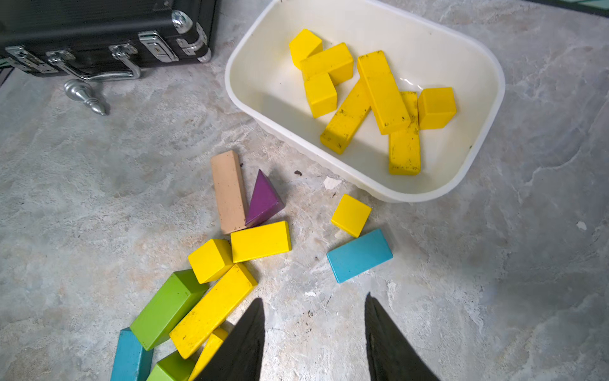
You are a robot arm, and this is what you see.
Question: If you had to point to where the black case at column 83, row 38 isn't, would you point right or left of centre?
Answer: Right

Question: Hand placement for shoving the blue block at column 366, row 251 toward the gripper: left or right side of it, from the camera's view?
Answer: Right

